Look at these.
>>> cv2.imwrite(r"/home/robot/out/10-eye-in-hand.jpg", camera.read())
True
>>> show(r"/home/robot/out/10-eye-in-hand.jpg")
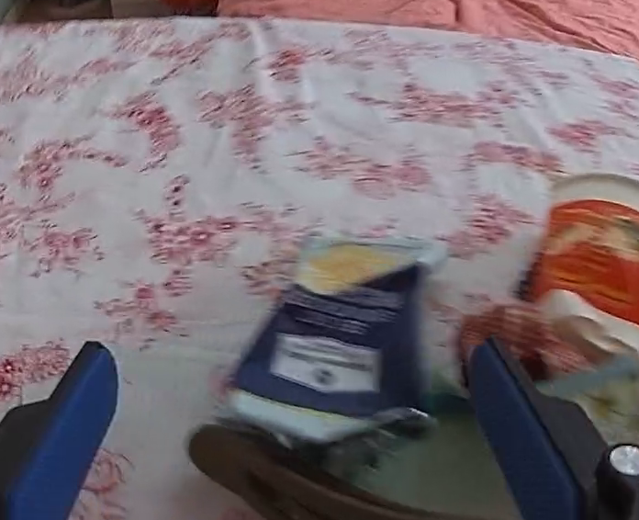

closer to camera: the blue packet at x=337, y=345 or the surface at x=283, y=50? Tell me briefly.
The blue packet at x=337, y=345 is closest.
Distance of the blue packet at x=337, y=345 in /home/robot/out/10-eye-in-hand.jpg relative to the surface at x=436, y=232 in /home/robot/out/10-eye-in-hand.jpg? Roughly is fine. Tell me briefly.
I get 111mm.
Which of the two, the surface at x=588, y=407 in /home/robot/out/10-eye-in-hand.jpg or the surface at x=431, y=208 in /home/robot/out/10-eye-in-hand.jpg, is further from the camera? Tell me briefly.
My answer is the surface at x=431, y=208 in /home/robot/out/10-eye-in-hand.jpg.
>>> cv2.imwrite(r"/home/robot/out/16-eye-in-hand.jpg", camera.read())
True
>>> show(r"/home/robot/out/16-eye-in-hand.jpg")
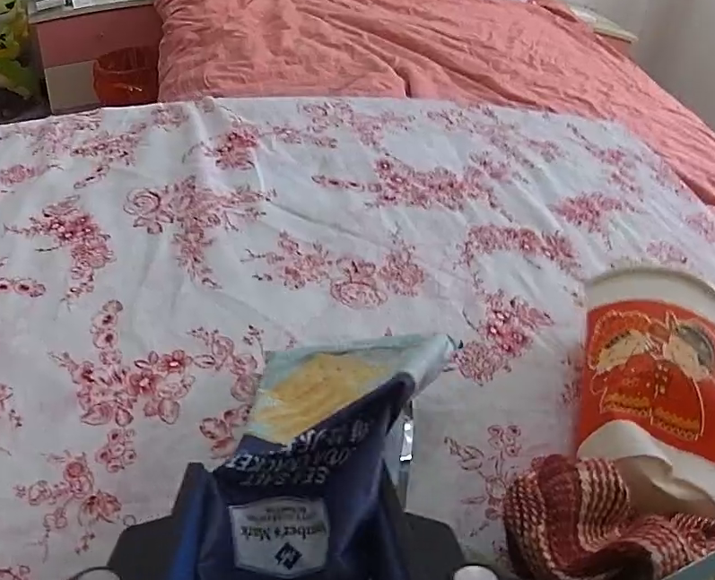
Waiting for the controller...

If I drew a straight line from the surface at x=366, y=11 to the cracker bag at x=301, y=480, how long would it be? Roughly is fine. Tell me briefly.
My estimate is 1537mm.
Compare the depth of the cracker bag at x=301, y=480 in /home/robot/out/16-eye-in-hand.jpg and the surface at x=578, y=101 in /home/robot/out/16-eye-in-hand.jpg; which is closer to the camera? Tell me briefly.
It's the cracker bag at x=301, y=480 in /home/robot/out/16-eye-in-hand.jpg.
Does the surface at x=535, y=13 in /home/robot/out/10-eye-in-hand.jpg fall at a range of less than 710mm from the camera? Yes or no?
no
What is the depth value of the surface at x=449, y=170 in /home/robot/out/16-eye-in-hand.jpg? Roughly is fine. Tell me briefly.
The surface at x=449, y=170 in /home/robot/out/16-eye-in-hand.jpg sits about 289mm away.
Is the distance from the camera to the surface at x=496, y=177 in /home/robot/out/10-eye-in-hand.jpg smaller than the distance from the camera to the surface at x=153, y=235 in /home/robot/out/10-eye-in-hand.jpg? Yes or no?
no
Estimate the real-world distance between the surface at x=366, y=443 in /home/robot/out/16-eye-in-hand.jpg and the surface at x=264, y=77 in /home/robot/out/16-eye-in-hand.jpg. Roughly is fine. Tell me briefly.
Around 986mm.
